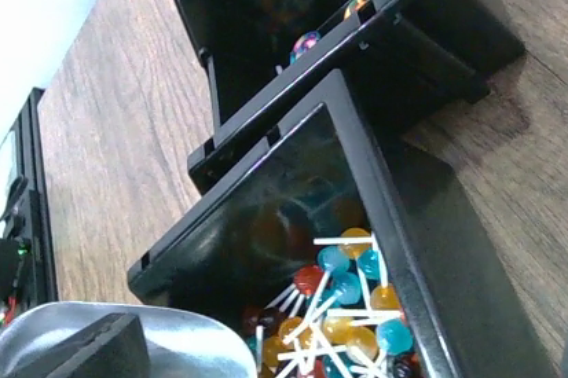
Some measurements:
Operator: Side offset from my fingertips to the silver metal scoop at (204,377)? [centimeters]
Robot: 7 left
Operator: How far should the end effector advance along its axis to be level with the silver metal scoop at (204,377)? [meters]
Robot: 0.10
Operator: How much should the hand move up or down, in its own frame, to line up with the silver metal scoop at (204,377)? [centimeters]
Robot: 12 down
